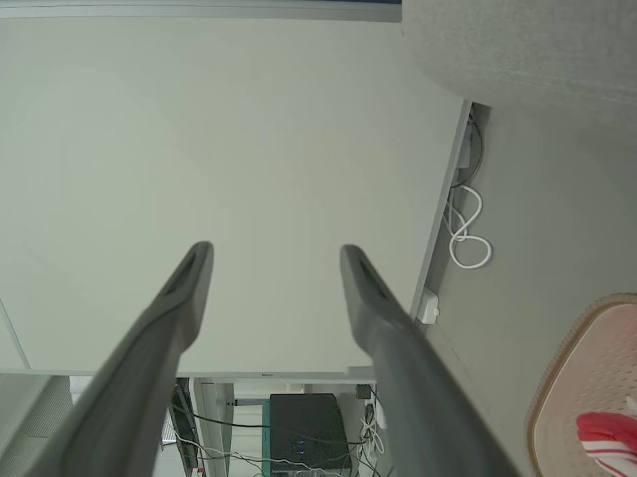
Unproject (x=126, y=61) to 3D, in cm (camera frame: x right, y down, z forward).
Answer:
(-36.7, -34.2, 57.5)

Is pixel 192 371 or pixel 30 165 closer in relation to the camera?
pixel 30 165

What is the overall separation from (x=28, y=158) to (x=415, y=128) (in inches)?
33.24

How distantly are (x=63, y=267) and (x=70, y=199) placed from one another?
7.76 inches

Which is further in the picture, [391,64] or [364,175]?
[364,175]

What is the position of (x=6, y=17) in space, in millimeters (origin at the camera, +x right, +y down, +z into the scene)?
(-570, -410, 503)

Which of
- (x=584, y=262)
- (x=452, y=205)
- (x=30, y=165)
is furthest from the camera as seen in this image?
(x=452, y=205)

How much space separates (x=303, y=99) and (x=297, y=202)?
0.23 metres

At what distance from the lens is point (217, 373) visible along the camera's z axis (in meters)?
1.00

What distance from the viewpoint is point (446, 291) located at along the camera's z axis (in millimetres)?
941

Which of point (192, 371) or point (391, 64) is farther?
point (192, 371)

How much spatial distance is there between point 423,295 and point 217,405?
3.106 feet

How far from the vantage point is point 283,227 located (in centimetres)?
79.3

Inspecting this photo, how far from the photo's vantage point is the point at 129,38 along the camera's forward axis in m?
0.56

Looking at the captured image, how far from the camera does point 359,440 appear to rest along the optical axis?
5.363ft

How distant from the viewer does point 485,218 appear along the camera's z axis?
78.1cm

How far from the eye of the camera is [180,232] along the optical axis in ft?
2.49

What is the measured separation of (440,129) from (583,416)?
0.56 meters

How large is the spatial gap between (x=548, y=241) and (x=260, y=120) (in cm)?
58.6

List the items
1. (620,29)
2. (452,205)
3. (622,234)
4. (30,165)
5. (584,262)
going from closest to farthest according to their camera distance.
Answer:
(620,29) < (622,234) < (584,262) < (30,165) < (452,205)

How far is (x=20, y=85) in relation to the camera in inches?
21.95

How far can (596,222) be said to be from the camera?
0.53 metres

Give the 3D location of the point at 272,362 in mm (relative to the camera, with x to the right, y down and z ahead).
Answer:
(-145, 389, 1009)
